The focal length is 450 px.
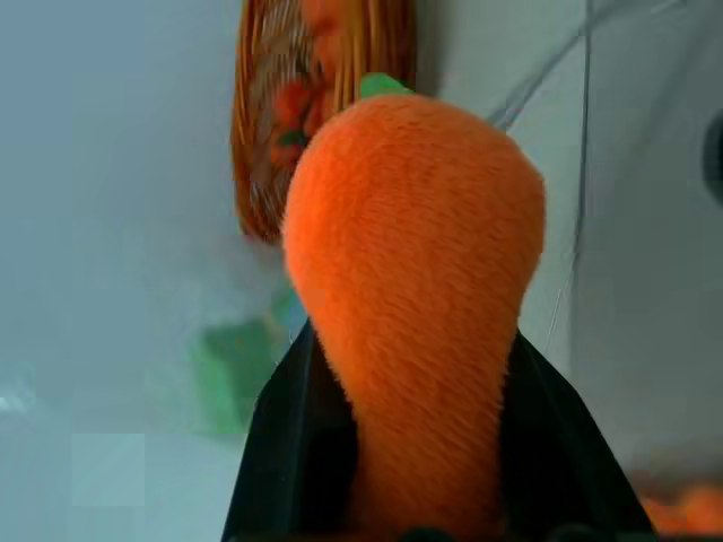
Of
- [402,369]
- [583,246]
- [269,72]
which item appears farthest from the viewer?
[269,72]

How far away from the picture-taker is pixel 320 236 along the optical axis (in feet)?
0.210

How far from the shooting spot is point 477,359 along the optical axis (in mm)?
61

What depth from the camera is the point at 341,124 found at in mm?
66

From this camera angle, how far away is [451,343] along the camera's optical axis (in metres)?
0.060

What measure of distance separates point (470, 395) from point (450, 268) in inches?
0.70

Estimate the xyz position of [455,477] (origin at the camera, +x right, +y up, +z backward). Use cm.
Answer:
(1.3, -2.8, -6.1)

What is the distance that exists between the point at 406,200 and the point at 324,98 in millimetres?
269

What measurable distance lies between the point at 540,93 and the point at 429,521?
193 millimetres

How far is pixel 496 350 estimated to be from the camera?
0.063 meters

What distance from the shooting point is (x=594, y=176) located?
0.563 feet

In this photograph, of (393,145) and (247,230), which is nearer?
(393,145)

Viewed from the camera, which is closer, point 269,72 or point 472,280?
point 472,280

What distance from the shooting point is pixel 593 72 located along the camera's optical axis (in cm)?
17.5

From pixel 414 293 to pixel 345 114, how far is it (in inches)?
1.16

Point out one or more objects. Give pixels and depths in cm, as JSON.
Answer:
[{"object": "toy", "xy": [412, 305], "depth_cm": 6.0}]

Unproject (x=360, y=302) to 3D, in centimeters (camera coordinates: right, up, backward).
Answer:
(0.0, -0.4, -6.2)

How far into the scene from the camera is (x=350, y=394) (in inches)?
2.47
